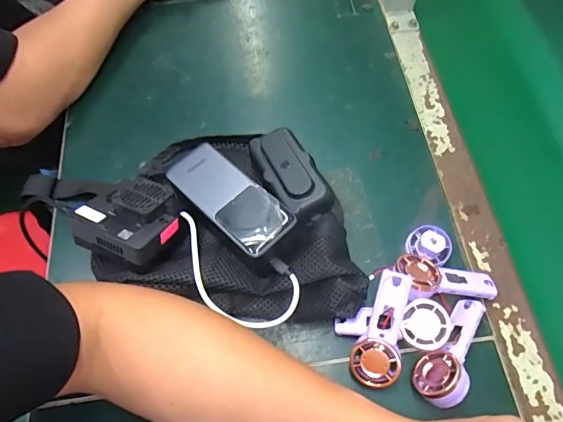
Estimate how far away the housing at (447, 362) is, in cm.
34.4
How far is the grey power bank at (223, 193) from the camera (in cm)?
37.0
